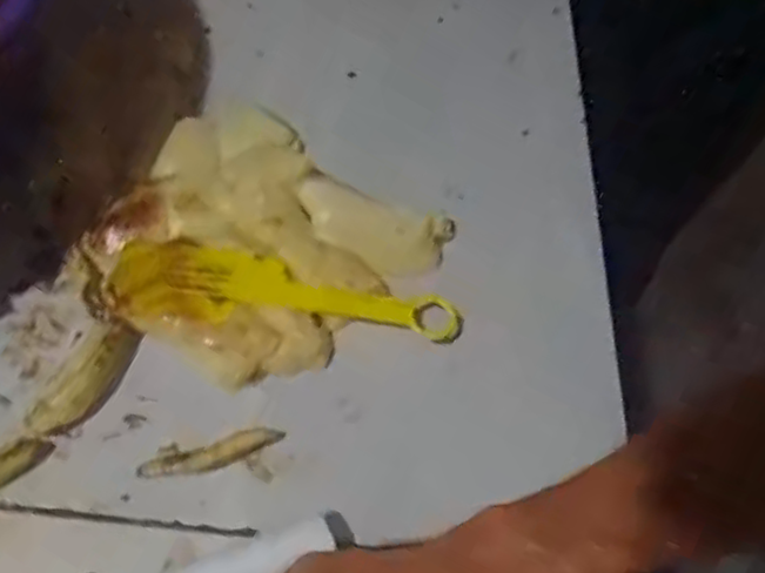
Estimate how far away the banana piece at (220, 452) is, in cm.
42.3
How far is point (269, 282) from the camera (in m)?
0.46
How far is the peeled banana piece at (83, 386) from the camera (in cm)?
43.6
